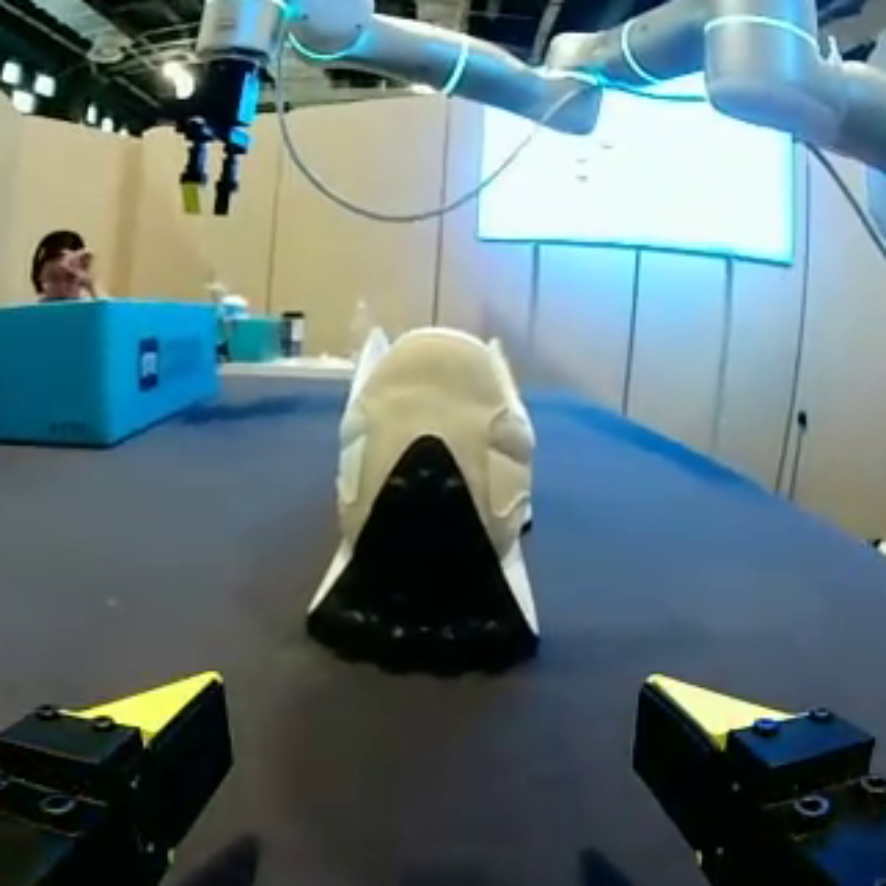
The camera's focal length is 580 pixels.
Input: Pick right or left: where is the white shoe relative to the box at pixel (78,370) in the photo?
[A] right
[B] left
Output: [A]
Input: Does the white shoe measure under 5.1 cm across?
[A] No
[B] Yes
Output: [A]
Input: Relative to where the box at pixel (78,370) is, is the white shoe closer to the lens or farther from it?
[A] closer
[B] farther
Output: [A]
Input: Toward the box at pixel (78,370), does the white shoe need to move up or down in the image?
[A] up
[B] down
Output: [A]
